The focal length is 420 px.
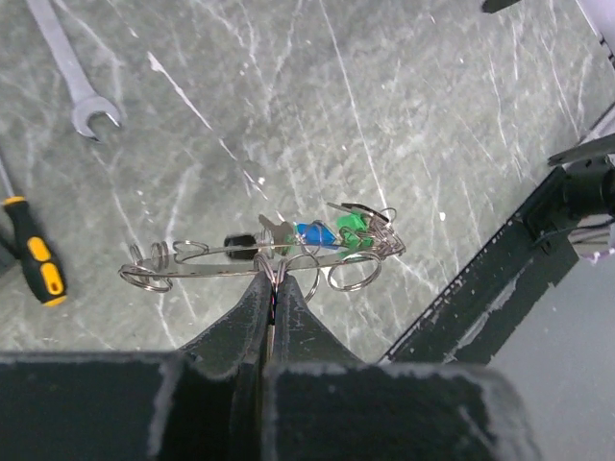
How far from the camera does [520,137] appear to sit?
60.3 centimetres

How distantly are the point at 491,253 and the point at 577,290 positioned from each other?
169 millimetres

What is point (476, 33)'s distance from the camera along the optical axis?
0.584 metres

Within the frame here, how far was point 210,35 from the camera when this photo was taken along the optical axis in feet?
1.483

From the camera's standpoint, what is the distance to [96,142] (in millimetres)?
405

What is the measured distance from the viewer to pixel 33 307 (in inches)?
14.89

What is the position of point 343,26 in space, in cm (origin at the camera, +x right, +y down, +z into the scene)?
(4.4, -25.1, 51.0)

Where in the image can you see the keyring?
(208, 255)

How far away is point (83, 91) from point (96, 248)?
0.154m

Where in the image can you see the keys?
[317, 235]

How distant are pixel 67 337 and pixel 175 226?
0.147m

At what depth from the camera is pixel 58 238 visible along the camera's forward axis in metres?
0.389

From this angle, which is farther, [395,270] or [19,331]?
[395,270]

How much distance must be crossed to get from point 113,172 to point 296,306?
365 millimetres

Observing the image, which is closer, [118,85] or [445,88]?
[118,85]

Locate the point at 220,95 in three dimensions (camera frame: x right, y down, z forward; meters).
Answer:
(-0.096, -0.148, 0.452)

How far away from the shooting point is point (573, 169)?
608 millimetres

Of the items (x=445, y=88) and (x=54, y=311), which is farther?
(x=445, y=88)

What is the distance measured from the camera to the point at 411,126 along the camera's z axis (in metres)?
0.537
